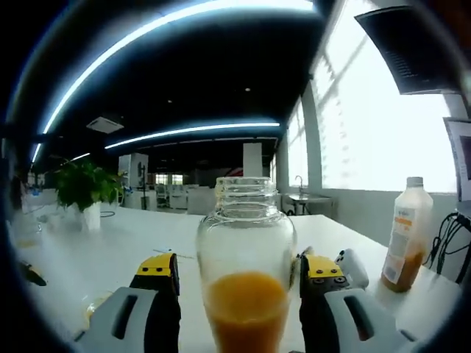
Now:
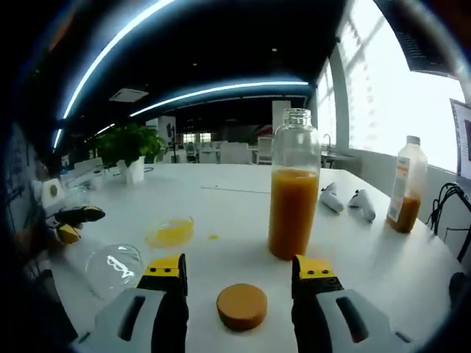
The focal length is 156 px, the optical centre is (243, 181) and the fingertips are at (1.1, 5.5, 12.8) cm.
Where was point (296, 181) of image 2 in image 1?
[245, 325]
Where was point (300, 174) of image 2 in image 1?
[253, 304]
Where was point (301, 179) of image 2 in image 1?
[253, 322]
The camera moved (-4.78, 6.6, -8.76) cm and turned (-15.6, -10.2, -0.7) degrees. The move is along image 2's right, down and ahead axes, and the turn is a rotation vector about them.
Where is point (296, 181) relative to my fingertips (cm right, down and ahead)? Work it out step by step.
Same point in image 1: (245, 325)
Lens distortion: too large to triangulate
Estimated depth ≈ 17.4 cm
Right of the camera ≈ 6.2 cm
Down from the camera ≈ -0.1 cm
From the fingertips = (right, down, depth) − fingertips = (6.2, -0.1, 17.4) − (1.1, 5.5, 12.8) = (5.1, -5.6, 4.6) cm
Between the fingers? no
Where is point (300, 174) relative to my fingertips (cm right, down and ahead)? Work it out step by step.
Same point in image 1: (253, 304)
Lens distortion: too large to triangulate
Estimated depth ≈ 17.4 cm
Right of the camera ≈ 6.7 cm
Down from the camera ≈ -0.8 cm
From the fingertips = (right, down, depth) − fingertips = (6.7, -0.8, 17.4) − (1.1, 5.5, 12.8) = (5.6, -6.3, 4.6) cm
Between the fingers? no
